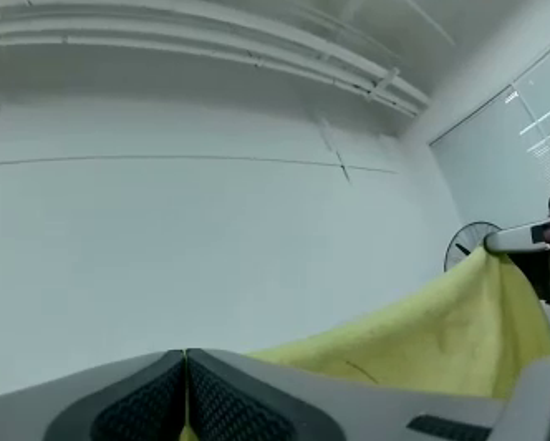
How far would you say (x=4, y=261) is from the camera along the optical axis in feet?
1.955

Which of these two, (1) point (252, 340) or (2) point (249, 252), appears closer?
(1) point (252, 340)

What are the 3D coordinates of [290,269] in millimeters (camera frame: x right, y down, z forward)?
(90, 263, 1398)

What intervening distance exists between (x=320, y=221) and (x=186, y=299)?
1000mm

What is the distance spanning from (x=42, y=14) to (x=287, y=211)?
172.6 cm

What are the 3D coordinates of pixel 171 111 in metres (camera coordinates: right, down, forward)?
(-0.597, -0.690, 1.392)

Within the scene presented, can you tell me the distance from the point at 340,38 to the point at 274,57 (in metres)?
1.286

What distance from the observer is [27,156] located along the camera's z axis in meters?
0.789

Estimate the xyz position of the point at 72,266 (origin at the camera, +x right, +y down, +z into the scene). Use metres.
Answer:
(-0.803, 0.188, 0.771)

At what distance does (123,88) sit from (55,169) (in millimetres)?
739

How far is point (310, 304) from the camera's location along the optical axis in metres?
1.384

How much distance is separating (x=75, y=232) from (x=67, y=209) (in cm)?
12.4

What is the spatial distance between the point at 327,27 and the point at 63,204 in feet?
8.483

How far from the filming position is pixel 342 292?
1.551m

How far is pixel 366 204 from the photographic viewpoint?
81.32 inches

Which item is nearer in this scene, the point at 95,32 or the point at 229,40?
the point at 95,32

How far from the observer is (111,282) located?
2.783ft

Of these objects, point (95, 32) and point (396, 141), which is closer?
point (95, 32)

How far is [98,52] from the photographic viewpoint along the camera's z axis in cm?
129.6

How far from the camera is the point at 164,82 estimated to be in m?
1.478

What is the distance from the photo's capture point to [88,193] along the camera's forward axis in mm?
920

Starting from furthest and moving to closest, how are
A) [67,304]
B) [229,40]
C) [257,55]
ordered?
[257,55] > [229,40] > [67,304]

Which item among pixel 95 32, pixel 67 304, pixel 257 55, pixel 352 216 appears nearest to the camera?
pixel 67 304
